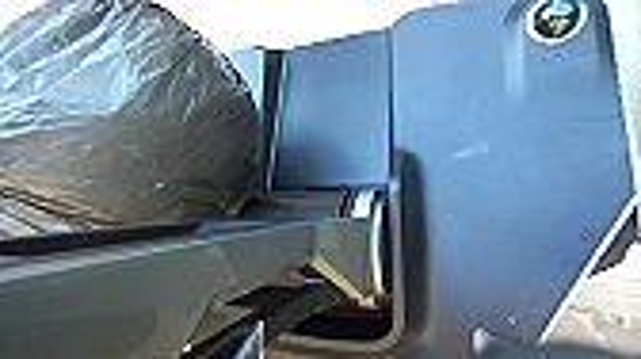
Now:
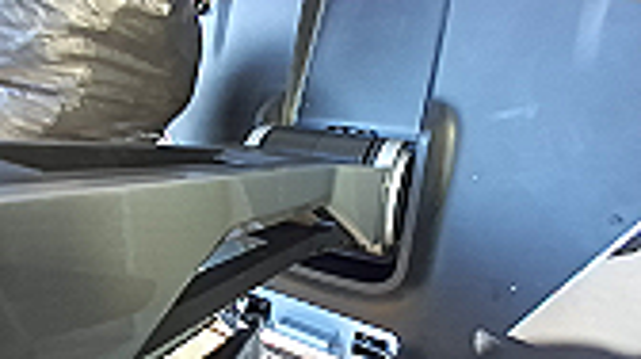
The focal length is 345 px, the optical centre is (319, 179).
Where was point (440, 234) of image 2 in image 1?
[428, 277]
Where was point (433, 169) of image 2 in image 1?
[408, 214]
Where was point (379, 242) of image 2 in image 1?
[371, 295]
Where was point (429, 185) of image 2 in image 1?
[407, 229]
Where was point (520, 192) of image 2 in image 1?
[494, 223]
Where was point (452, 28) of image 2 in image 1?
[399, 85]
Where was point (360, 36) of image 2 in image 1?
[320, 103]
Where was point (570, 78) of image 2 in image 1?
[511, 113]
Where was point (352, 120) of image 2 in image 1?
[326, 179]
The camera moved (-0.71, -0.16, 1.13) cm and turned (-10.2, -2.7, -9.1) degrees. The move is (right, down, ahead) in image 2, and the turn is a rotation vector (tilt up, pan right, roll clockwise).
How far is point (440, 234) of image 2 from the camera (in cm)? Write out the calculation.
In image 1: (428, 277)
Lens distortion: small
Without the rotation = (428, 277) rotated by (10.2, 2.7, 9.1) degrees = (430, 231)
Disparity in x = 430 − 440 = -10 px
Pixels from centre = 430 − 319 = 111 px
Depth = (focal length × move right − pixels from centre × move ahead) ÷ disparity = (345 × (-0.71) − 111 × 1.13) ÷ (-10) = (-244.95 − 125.43) ÷ (-10) = -370.38 ÷ (-10) = 37.0 cm
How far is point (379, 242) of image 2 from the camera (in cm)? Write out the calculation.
In image 1: (371, 295)
Lens distortion: small
Without the rotation = (371, 295) rotated by (10.2, 2.7, 9.1) degrees = (371, 238)
Disparity in x = 371 − 379 = -8 px, too small to triangulate
Depth ≈ 33.2 cm
